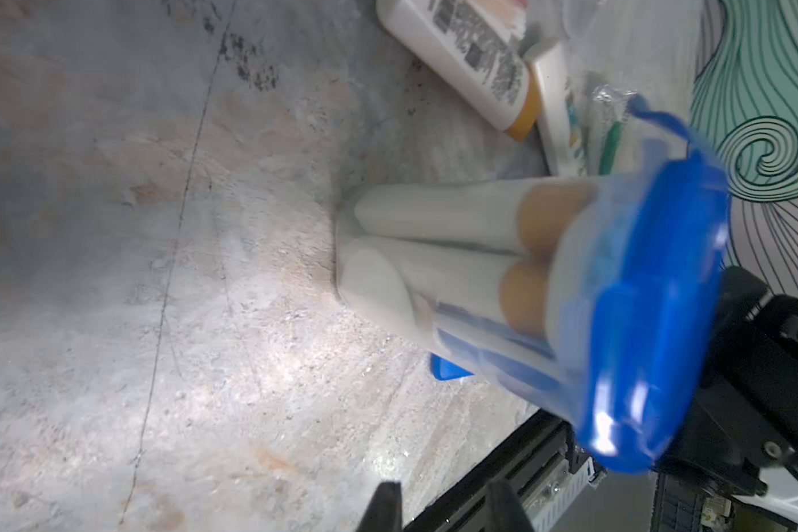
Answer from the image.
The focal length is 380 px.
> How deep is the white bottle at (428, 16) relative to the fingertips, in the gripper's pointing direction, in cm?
14.8
